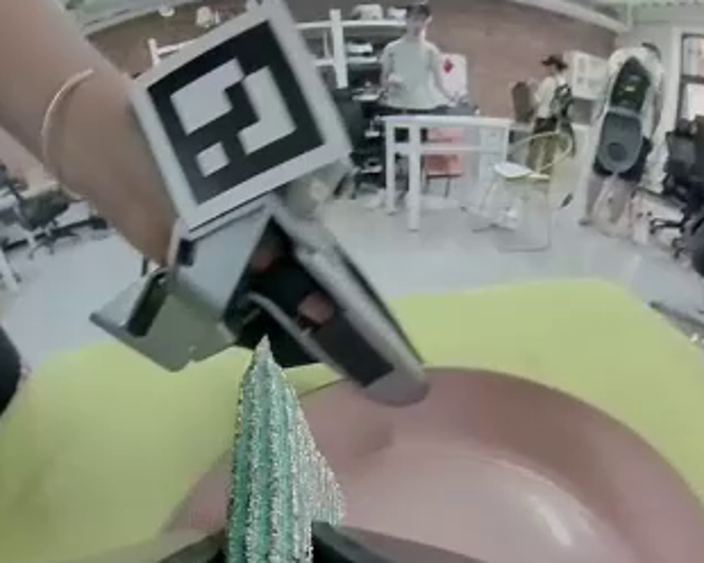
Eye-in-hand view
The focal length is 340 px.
The range offset of pixel (580, 203) beyond pixel (462, 409) is 286.9 centimeters.
The depth of pixel (396, 153) minus the depth of pixel (37, 375) comes out to 281.4 centimeters.
The depth of pixel (564, 393) minus the depth of pixel (405, 505) comes out to 2.6 centimeters.
Pixel (577, 489) is at a depth of 16.2 centimeters.
A string stretched from pixel (405, 505) to pixel (396, 153) would measure 315.2 centimeters.
